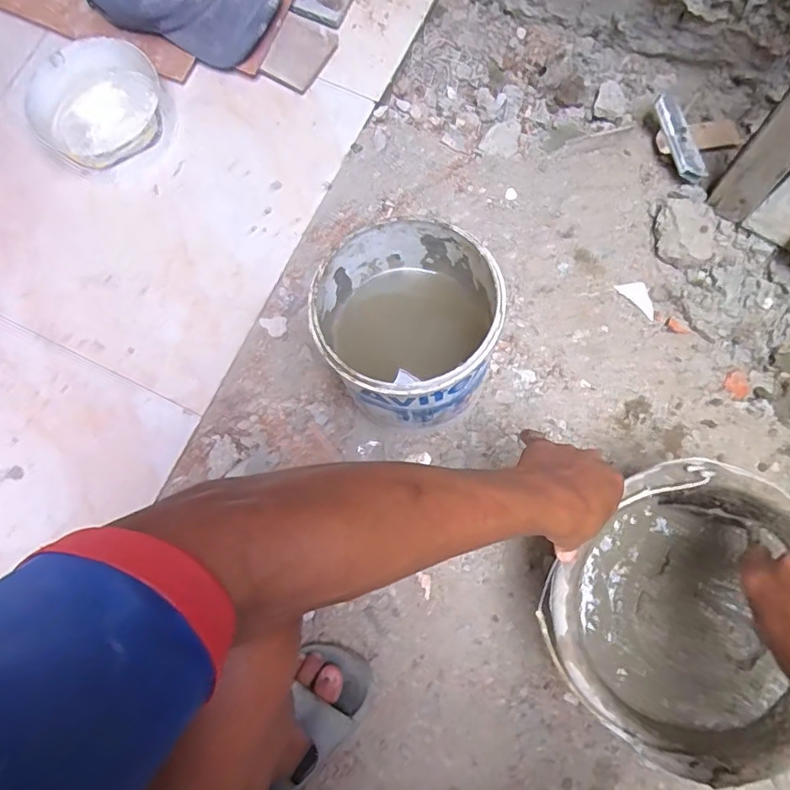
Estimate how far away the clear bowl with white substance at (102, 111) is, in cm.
70.7
